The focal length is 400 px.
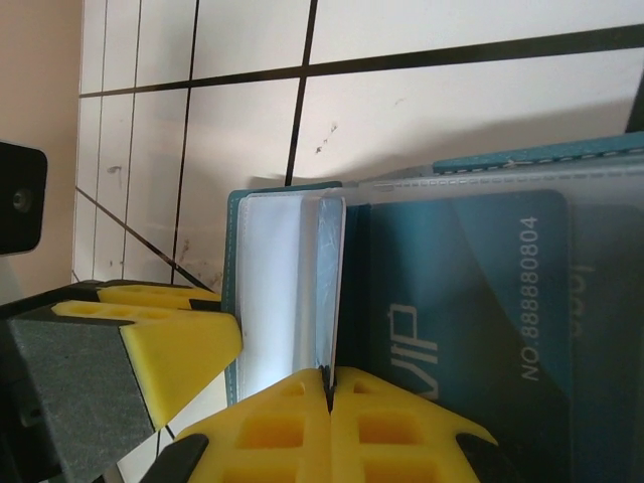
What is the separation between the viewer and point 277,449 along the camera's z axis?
0.06 meters

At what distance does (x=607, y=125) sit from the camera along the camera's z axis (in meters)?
0.07

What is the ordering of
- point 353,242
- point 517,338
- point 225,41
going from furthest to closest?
1. point 225,41
2. point 353,242
3. point 517,338

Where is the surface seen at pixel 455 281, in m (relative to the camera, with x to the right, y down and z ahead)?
(0.024, 0.006, 0.070)

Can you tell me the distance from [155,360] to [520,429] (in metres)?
0.10

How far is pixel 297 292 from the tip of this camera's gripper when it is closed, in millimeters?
33

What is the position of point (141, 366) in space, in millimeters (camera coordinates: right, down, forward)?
(-55, 37, 121)

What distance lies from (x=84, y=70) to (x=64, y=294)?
354mm

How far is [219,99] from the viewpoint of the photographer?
18.4 centimetres

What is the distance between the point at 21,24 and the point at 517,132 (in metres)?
0.56

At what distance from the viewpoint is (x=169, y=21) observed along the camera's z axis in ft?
0.76

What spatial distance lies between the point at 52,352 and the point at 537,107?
146 mm

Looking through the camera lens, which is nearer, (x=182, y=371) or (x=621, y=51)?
(x=621, y=51)

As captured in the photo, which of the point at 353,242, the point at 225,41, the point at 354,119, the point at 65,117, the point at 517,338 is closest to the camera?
the point at 517,338

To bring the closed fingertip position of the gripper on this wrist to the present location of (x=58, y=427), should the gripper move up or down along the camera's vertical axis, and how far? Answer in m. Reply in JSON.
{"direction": "down", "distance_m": 0.022}

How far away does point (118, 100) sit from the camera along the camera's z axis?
0.32m

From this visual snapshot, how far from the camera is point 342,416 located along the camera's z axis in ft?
0.22

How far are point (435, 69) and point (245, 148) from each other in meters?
0.09

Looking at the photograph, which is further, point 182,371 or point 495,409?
point 182,371

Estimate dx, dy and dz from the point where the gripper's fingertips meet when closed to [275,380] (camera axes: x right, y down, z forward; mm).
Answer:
(-18, 11, 39)

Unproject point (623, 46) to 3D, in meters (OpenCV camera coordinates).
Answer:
(0.054, -0.035, 0.070)

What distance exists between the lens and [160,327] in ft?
0.41

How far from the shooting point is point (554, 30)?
0.08 meters

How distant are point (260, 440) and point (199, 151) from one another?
0.16 metres

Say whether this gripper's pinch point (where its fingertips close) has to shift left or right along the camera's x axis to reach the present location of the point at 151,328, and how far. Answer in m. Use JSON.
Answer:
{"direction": "left", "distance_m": 0.055}

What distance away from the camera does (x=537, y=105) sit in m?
0.08
